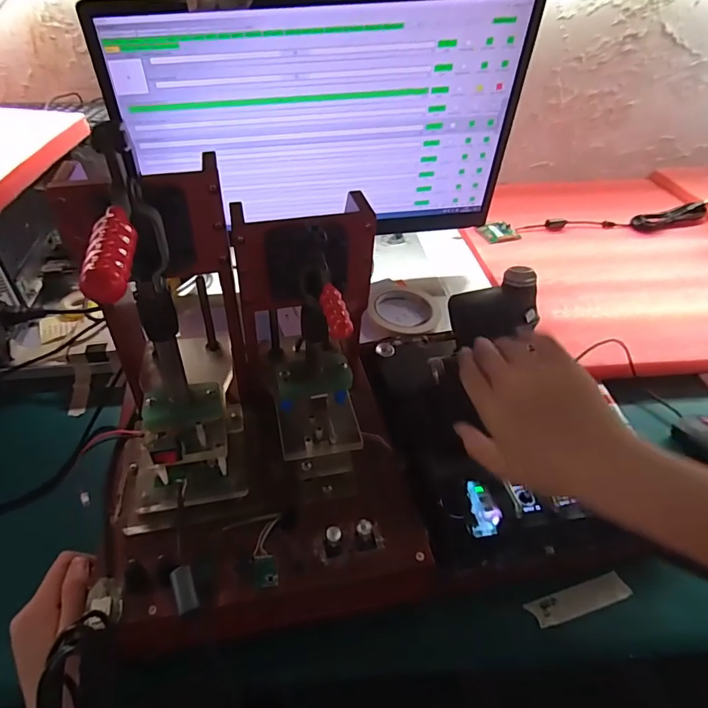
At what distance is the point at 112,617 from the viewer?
316 millimetres

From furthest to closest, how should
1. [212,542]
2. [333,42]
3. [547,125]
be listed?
1. [547,125]
2. [333,42]
3. [212,542]

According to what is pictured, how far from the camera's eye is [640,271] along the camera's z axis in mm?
752

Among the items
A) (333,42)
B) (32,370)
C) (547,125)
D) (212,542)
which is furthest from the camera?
(547,125)

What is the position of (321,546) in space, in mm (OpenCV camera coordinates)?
(-28, 145, 367)

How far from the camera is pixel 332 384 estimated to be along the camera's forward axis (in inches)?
16.11

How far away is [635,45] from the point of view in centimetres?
77.2

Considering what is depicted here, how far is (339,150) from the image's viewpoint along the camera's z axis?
1.975 feet

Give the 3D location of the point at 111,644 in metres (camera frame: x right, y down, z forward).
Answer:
(-0.164, 0.192, 0.310)

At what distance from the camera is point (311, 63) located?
49.1cm

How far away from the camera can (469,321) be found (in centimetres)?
50.1

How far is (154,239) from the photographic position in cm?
25.8

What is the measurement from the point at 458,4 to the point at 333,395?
43.5 centimetres

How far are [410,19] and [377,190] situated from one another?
21.2 centimetres

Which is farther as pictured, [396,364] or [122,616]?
[396,364]

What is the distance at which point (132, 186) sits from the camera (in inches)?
9.30

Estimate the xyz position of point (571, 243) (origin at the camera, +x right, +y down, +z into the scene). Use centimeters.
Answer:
(35.1, -18.7, 78.4)

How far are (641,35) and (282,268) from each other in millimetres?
813

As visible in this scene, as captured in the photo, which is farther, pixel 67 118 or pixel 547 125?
pixel 547 125

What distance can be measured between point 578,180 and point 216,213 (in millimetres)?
872

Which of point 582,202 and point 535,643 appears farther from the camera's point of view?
point 582,202

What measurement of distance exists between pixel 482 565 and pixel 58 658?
0.32m
